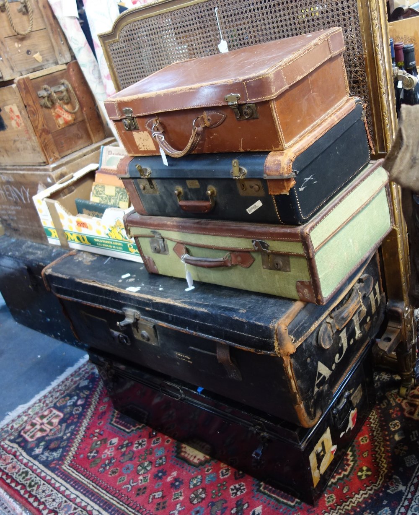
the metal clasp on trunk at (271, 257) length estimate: 0.12 meters
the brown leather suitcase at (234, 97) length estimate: 0.59 meters
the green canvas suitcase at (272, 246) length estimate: 0.66 meters
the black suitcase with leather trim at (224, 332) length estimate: 0.88 meters
